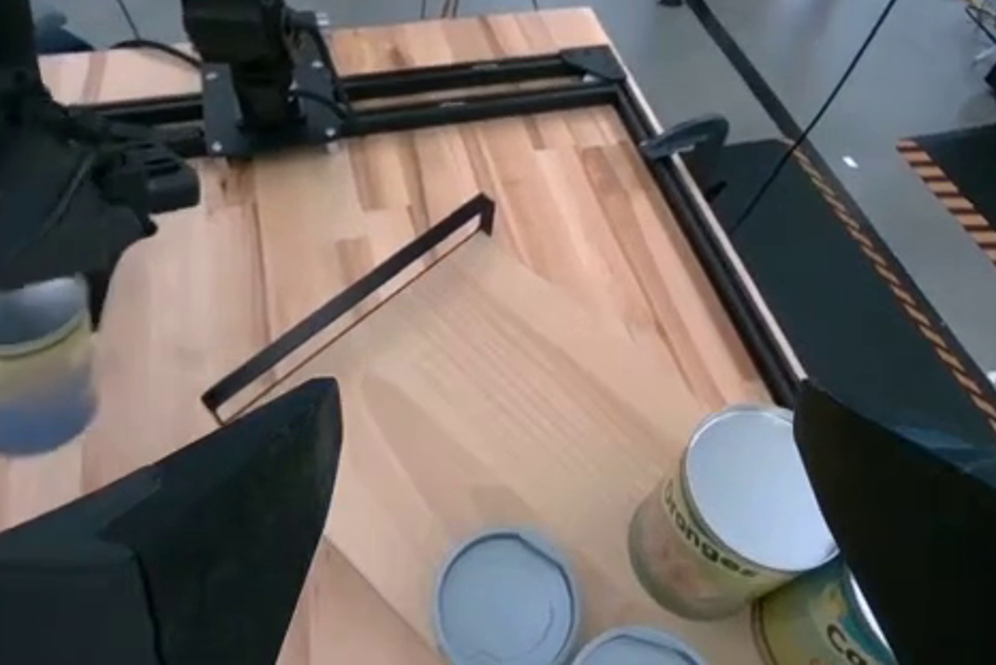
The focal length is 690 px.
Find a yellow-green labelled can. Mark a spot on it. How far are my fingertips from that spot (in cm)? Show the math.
Where the fingertips would meet: at (581, 401), depth ≈ 10.9 cm
Yellow-green labelled can: at (729, 535), depth ≈ 25.9 cm
Forward = object depth - fingertip depth = 25.9 - 10.9 = 15.0 cm
Right of the fingertips ≈ 7.0 cm
Down from the fingertips ≈ 7.6 cm
Total distance = √(forward² + right² + down²) = √(15.0² + 7.0² + 7.6²) = 18.2 cm
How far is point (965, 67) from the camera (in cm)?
237.6
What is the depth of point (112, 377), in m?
0.53
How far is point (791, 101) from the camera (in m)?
2.20
